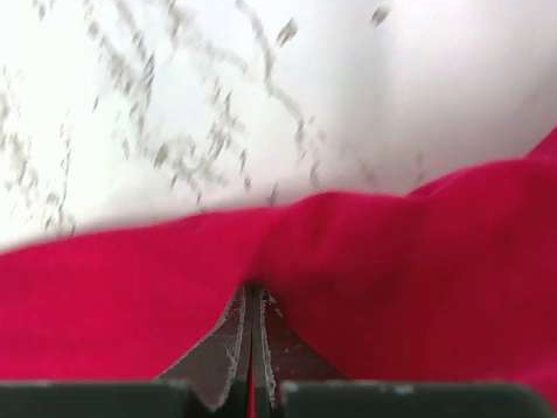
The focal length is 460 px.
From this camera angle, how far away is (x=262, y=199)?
14.8cm

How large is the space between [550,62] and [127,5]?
12.7cm

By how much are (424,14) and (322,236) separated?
0.230 feet

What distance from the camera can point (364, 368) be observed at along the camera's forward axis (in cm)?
13.8

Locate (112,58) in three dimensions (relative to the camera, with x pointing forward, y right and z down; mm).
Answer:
(150, -54, -49)

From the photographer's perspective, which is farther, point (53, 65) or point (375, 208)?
point (53, 65)

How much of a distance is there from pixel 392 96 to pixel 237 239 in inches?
2.49

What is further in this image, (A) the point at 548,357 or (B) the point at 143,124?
(B) the point at 143,124

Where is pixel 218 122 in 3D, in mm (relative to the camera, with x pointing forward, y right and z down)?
(148, -19, -28)

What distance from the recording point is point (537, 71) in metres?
0.13

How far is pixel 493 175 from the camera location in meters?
0.12

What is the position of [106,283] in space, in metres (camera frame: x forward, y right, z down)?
(0.151, -0.058, 0.025)

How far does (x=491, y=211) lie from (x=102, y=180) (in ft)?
0.40

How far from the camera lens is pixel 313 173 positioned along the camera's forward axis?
14.5 cm

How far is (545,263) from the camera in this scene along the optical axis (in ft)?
0.41

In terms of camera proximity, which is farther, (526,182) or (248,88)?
(248,88)

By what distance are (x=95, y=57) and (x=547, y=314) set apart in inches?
6.21

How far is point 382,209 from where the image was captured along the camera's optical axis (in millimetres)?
129

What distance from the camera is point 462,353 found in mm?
131

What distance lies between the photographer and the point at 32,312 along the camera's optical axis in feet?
0.51

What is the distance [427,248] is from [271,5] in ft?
0.28
